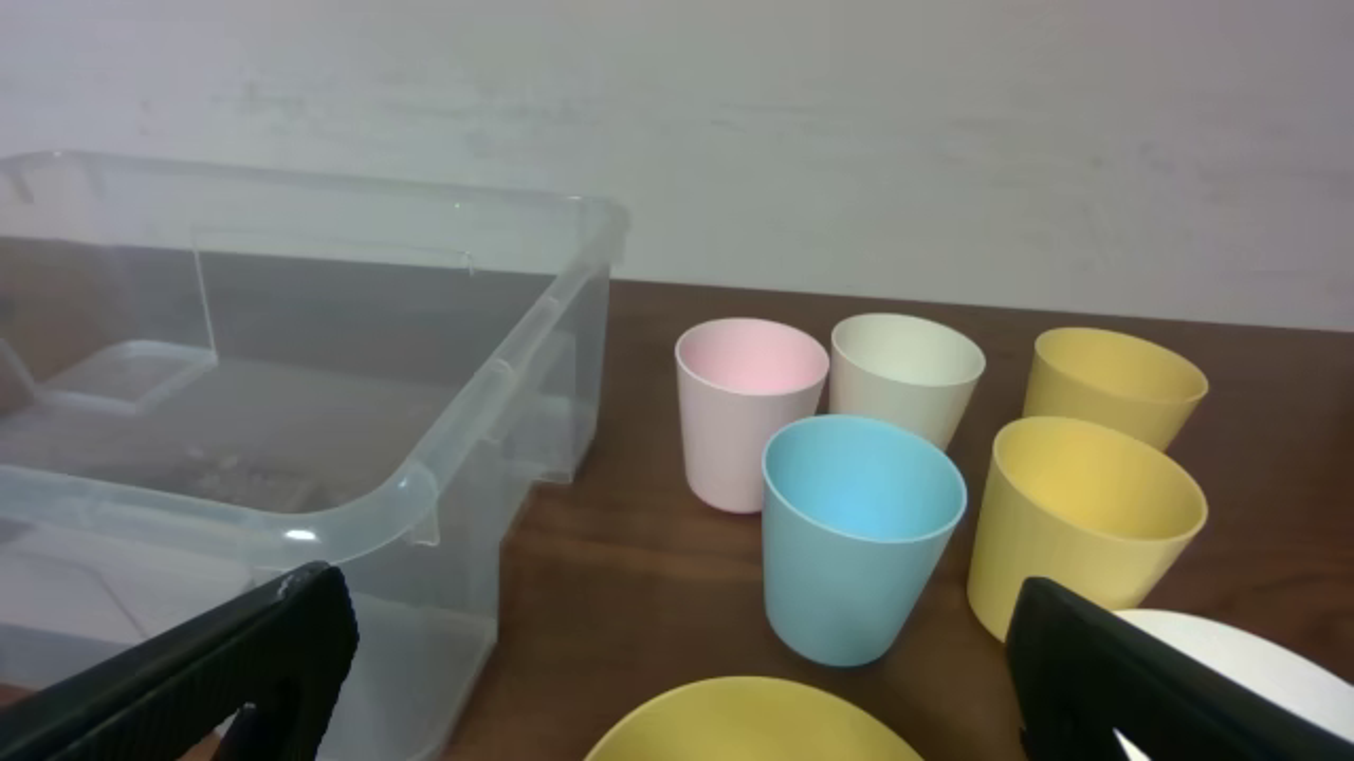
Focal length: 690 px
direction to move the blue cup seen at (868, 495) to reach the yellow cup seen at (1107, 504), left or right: right
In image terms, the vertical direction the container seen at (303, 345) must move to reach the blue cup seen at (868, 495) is down.
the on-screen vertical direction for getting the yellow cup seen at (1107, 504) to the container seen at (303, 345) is up
